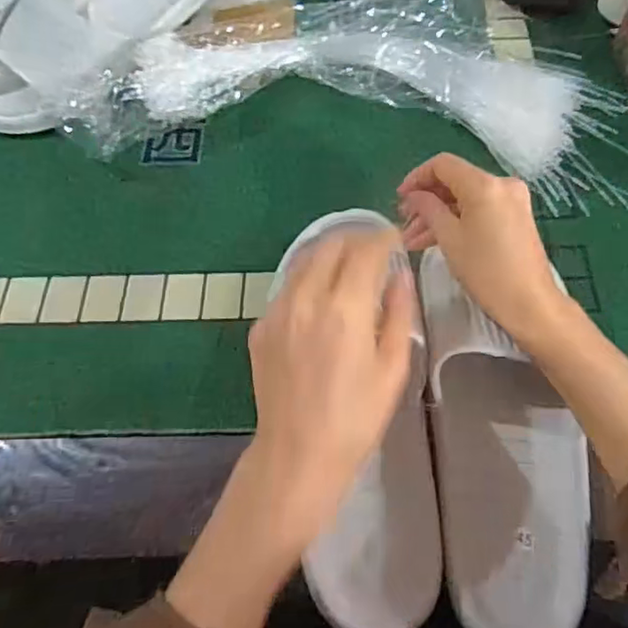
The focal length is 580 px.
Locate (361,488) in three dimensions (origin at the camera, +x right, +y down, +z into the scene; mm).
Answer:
(33, 108, 385)

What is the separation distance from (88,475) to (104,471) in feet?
0.034

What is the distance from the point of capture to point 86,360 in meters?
0.455

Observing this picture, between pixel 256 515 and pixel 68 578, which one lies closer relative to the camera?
pixel 256 515

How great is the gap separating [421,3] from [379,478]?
0.399m

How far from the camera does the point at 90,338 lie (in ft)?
1.515

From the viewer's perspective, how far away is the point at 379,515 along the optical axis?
378 mm

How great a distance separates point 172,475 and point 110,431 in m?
0.056

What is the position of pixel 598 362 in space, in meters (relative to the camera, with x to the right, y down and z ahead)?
(0.156, 0.025, 0.310)

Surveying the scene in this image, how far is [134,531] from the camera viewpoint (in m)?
0.408

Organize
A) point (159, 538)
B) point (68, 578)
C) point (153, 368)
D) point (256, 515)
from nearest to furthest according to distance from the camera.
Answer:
point (256, 515) → point (159, 538) → point (153, 368) → point (68, 578)

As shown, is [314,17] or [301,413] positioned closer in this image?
[301,413]

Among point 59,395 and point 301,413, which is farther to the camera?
point 59,395

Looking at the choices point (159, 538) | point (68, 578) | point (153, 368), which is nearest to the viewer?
point (159, 538)

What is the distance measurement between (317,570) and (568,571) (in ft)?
0.486

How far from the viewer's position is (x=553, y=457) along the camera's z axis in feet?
1.225

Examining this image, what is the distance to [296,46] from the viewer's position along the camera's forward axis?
523mm

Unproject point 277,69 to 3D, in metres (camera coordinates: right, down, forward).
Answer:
(-0.033, -0.231, 0.526)

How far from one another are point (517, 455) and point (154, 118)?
0.393 m

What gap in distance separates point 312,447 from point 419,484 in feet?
0.450

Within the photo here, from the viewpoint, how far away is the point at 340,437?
0.270 m

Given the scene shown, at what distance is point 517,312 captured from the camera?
1.061 ft

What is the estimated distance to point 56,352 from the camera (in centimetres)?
46.0
